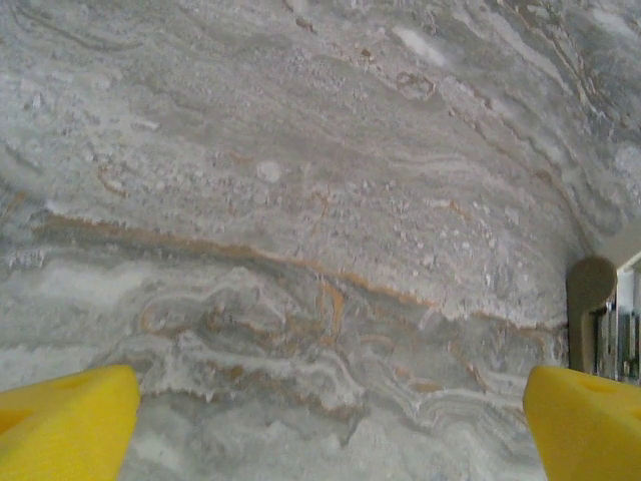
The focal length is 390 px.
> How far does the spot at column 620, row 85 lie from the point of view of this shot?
The estimated depth of the spot at column 620, row 85 from the camera is 25.0 centimetres.
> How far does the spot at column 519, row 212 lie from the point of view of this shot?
The estimated depth of the spot at column 519, row 212 from the camera is 20.4 centimetres.
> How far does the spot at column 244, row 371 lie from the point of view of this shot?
The estimated depth of the spot at column 244, row 371 from the camera is 15.1 centimetres.
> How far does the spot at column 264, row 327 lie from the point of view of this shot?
The estimated depth of the spot at column 264, row 327 from the camera is 15.7 centimetres.
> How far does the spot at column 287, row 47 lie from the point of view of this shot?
The estimated depth of the spot at column 287, row 47 from the camera is 19.0 centimetres.
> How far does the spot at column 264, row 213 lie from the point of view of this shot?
The estimated depth of the spot at column 264, row 213 from the camera is 16.8 centimetres.
